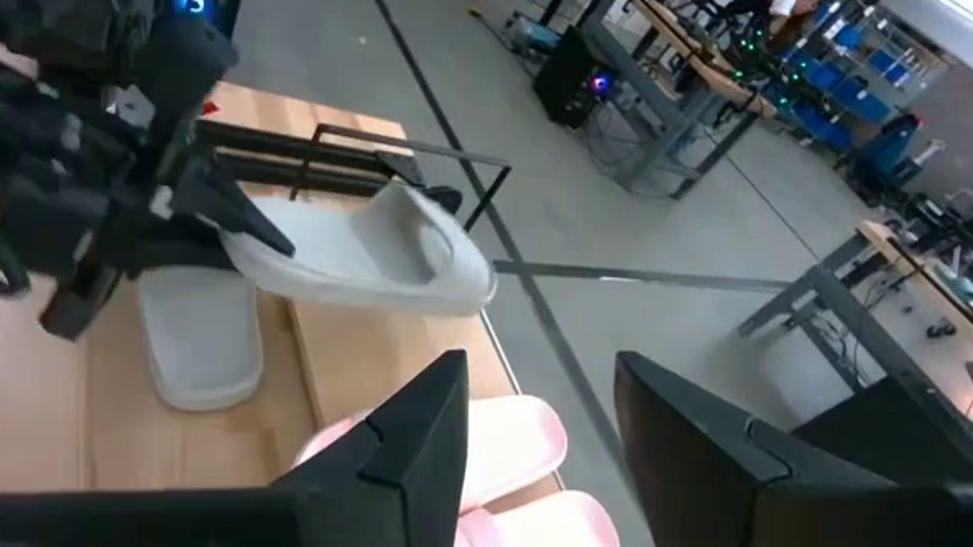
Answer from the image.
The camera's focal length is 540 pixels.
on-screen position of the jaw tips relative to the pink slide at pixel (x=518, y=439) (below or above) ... above
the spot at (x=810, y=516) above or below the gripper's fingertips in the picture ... below
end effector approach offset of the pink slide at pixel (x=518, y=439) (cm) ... 28.2
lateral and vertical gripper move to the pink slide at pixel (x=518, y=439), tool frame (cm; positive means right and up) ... 0.2, -23.0
